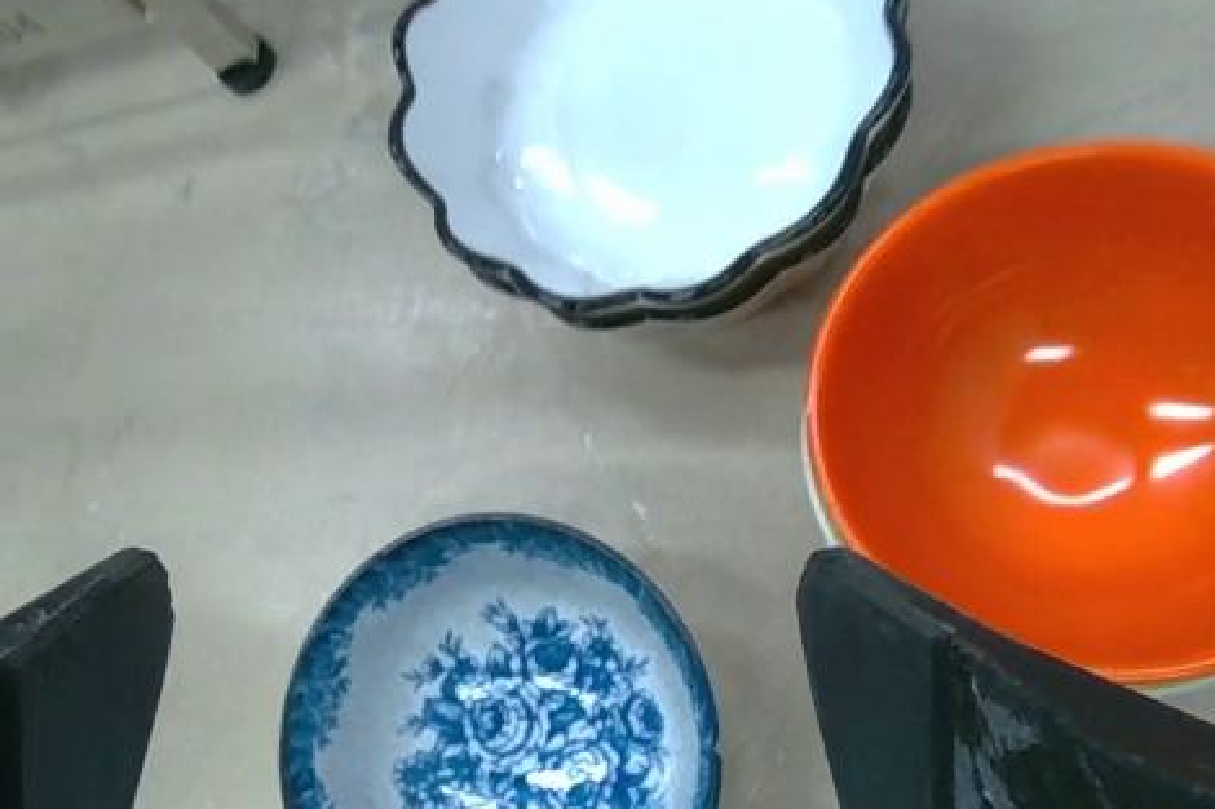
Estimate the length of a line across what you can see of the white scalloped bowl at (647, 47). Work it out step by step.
Physical span ≈ 13.9 cm
Opposite edges: (401, 72), (908, 72)
Span in the image = 908 − 401 = 507 px
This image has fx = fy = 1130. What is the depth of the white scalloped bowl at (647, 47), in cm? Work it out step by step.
Depth = focal length × physical span / span in the image = 1130 × 13.9 / 507 = 31.0 cm
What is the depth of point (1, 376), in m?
0.45
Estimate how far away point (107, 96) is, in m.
0.46
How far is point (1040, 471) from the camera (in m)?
0.26
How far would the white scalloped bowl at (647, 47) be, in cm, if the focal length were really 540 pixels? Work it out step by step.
Depth = focal length × physical span / span in the image = 540 × 13.9 / 507 = 14.8 cm
